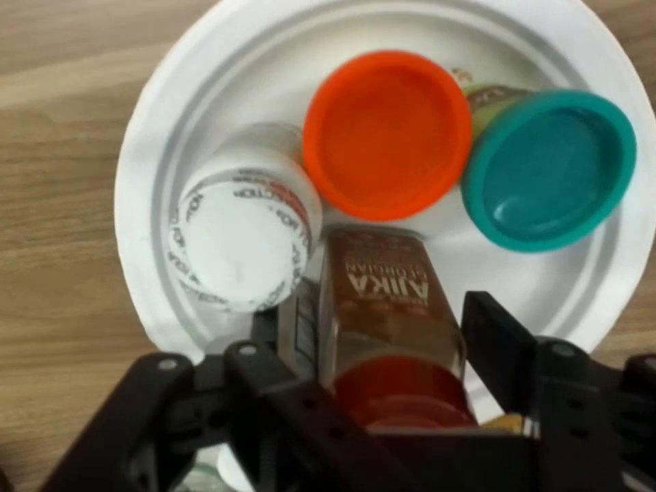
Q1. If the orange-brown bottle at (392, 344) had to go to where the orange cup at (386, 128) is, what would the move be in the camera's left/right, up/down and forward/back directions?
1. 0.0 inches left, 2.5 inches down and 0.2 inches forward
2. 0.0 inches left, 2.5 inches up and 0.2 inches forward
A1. 2

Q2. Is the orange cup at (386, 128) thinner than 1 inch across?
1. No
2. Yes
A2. 1

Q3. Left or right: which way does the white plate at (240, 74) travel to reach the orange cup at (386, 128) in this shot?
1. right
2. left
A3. 1

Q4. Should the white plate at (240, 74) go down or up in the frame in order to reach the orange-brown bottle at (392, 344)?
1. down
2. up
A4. 1

